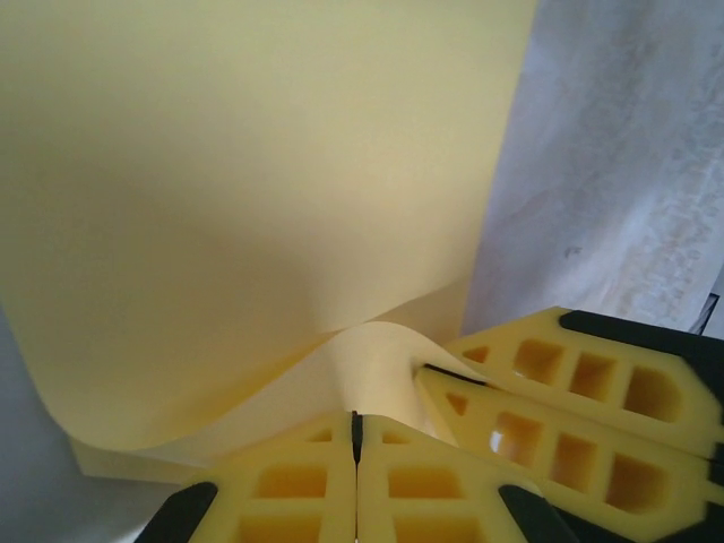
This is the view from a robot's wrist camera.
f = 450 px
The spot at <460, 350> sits 0.12 meters from the camera.
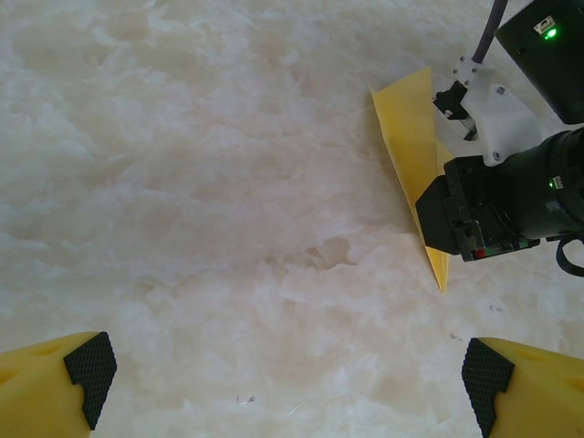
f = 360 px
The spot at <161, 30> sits 0.34 meters from the camera.
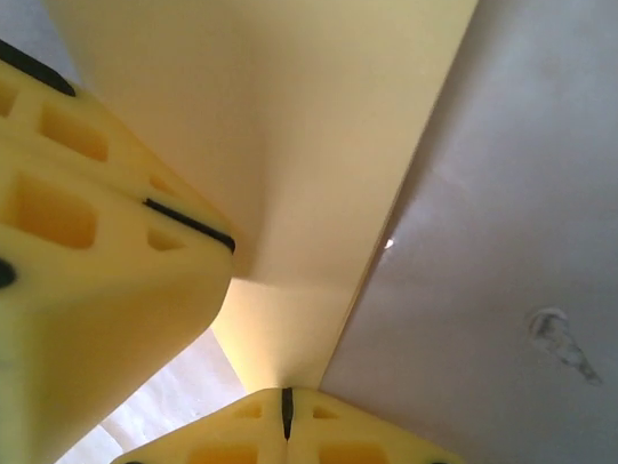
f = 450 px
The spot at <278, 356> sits 0.09 meters from the camera.
